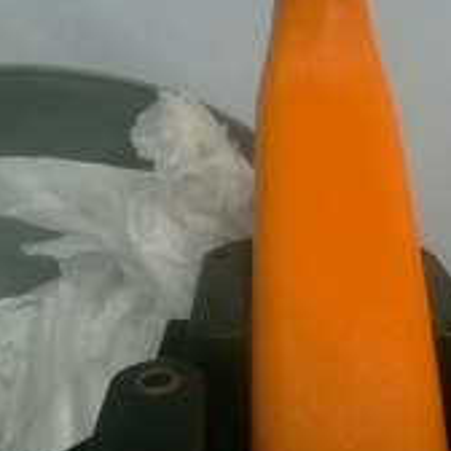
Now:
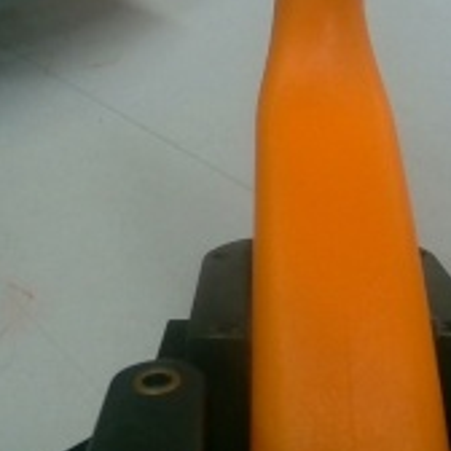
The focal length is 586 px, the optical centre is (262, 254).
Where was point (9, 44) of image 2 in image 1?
[42, 132]
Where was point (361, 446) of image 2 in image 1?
moved
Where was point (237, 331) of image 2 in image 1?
on the gripper
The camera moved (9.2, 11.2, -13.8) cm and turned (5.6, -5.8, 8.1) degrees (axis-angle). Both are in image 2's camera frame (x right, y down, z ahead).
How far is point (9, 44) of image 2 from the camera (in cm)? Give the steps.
Same point in image 1: (42, 132)
Lens distortion: small
With the camera's turn undone = (42, 132) rotated by (-5.6, 5.8, -8.1) degrees = (99, 220)
Parallax in y = 220 − 44 = 176 px
Pixels from centre = 220 − 254 = -34 px
Depth = (focal length × move down − pixels from centre × move ahead) / parallax = (586 × 11.2 − (-34) × (-13.8)) / 176 = (6563.2 − 469.2) / 176 = 6094 / 176 = 34.6 cm
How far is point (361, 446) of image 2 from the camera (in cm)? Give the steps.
Same point in image 1: it moved, so can't triangulate
Depth ≈ 6.7 cm
